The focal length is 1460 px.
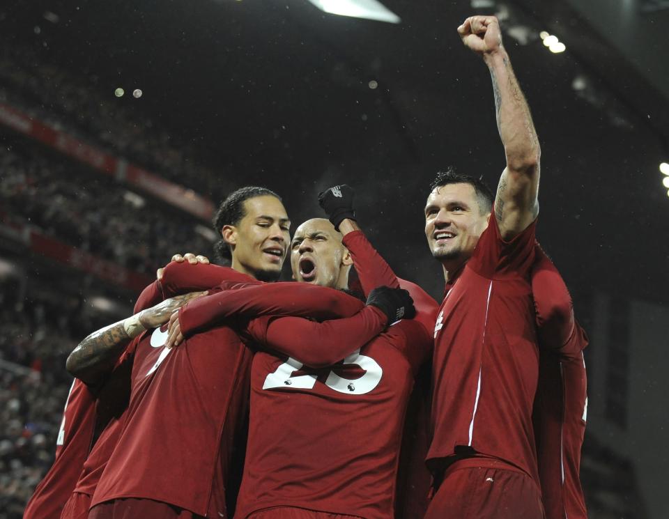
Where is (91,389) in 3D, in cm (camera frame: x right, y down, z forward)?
(-103, 55, 618)

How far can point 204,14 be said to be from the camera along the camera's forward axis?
33.5 m

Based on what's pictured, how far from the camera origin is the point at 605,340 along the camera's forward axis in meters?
22.7

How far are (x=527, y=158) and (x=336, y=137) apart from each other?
82.5ft

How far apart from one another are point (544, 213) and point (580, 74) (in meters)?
2.11

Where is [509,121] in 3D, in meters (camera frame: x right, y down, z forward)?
(0.54, -0.43, 4.49)

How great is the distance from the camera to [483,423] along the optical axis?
440 cm

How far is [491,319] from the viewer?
15.2ft

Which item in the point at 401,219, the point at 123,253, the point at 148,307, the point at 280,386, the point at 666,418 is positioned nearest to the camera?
the point at 280,386

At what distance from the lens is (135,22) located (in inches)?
1454

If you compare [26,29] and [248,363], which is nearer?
[248,363]

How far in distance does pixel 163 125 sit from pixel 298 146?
7.03m

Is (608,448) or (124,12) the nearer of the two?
(608,448)

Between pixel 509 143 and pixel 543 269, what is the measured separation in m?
0.49

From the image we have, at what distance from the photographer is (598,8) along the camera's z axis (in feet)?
56.5

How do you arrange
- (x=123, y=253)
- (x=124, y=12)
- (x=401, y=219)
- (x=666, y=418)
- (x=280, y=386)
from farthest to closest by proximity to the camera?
(x=124, y=12) → (x=123, y=253) → (x=666, y=418) → (x=401, y=219) → (x=280, y=386)

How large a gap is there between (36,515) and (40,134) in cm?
2801

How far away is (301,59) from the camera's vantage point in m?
29.3

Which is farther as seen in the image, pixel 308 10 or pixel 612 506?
pixel 308 10

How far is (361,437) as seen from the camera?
4668 millimetres

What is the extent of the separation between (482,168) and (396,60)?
2.11m

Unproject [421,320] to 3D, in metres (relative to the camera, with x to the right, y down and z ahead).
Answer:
(0.34, 0.23, 5.60)

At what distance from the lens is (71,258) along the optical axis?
3183cm
